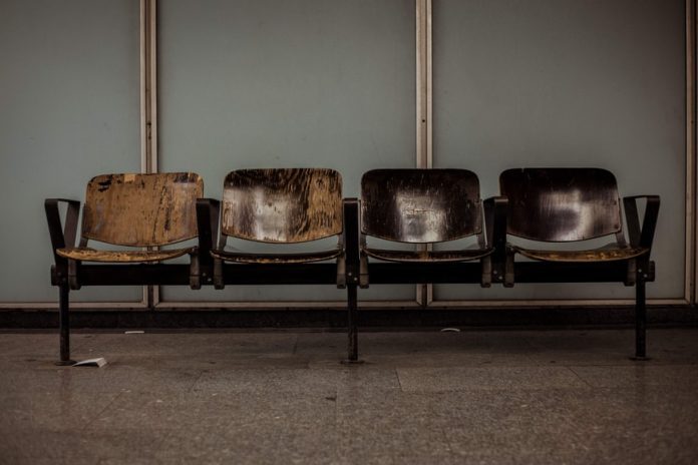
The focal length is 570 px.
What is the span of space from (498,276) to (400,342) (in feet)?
2.60

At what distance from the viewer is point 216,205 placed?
2.80m

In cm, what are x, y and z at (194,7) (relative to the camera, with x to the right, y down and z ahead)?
(-98, -142, 362)

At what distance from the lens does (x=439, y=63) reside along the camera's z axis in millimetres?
3637

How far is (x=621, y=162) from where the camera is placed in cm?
365

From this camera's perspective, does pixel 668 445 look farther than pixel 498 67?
No

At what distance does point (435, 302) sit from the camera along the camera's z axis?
3645mm

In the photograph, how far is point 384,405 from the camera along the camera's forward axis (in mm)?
2068

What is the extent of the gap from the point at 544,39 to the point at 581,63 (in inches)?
11.1

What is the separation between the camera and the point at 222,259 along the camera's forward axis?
264cm

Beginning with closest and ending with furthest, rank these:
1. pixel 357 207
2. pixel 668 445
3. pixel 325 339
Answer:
pixel 668 445 → pixel 357 207 → pixel 325 339

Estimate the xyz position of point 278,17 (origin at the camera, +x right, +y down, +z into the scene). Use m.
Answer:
(-0.45, -1.36, 3.63)

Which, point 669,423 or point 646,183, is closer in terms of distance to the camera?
point 669,423

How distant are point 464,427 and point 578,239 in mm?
1565

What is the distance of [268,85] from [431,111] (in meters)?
1.05

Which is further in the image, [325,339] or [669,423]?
[325,339]

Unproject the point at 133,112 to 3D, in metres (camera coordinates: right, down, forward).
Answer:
(-1.36, -0.76, 3.64)

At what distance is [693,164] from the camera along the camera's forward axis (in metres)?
3.65

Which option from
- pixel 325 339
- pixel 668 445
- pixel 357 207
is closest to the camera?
pixel 668 445

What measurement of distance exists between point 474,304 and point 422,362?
38.8 inches

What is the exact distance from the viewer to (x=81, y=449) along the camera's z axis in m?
1.67

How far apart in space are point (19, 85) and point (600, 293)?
12.9 feet

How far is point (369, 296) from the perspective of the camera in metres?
3.64
